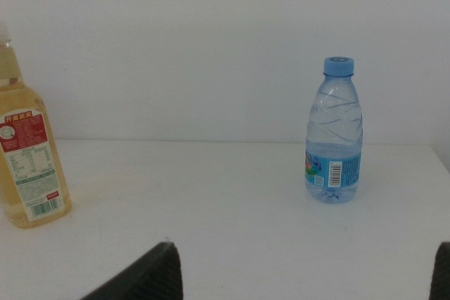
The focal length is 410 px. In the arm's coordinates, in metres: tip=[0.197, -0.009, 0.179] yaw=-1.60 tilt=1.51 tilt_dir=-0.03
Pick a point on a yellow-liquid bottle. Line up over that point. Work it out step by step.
Yellow-liquid bottle: pixel (29, 180)
Where the gripper would land: below the picture
Gap right in the picture ≈ -0.266 m
Gap up in the picture ≈ 0.277 m
Picture right, in the arm's axes = (cos(yaw), sin(yaw)) = (cos(-1.60), sin(-1.60)) = (-0.029, -1.000)
Picture up, in the arm's axes = (-sin(yaw), cos(yaw)) = (1.000, -0.029)
Move = gap right × picture right + gap up × picture up = -0.266 × (-0.029, -1.000) + 0.277 × (1.000, -0.029) = (0.285, 0.258) m
New position = tip + move = (0.197, -0.009) + (0.285, 0.258) = (0.482, 0.249) m
Length of the move = √(0.285² + 0.258²) = 0.384 m
Lined up before moving (within 0.02 m)? 0.384 ≥ 0.02, so no
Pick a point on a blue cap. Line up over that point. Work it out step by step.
Blue cap: pixel (338, 65)
Where the gripper would land: below the picture
Gap right in the picture ≈ 0.048 m
Gap up in the picture ≈ 0.336 m
Picture right, in the arm's axes = (cos(yaw), sin(yaw)) = (cos(-1.60), sin(-1.60)) = (-0.029, -1.000)
Picture up, in the arm's axes = (-sin(yaw), cos(yaw)) = (1.000, -0.029)
Move = gap right × picture right + gap up × picture up = 0.048 × (-0.029, -1.000) + 0.336 × (1.000, -0.029) = (0.335, -0.058) m
New position = tip + move = (0.197, -0.009) + (0.335, -0.058) = (0.532, -0.067) m
Length of the move = √(0.335² + (-0.058)²) = 0.340 m
Lined up before moving (within 0.02 m)? 0.340 ≥ 0.02, so no
